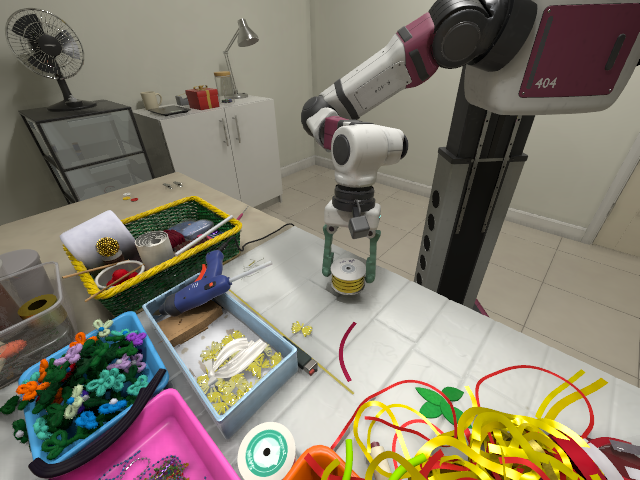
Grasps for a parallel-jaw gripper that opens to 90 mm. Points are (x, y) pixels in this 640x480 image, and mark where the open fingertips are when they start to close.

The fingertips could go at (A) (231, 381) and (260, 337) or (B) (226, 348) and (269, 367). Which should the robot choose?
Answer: B

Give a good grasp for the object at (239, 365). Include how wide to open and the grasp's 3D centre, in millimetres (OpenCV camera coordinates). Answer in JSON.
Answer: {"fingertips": [[215, 354], [257, 384]], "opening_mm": 87, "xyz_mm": [-121, 184, 438]}

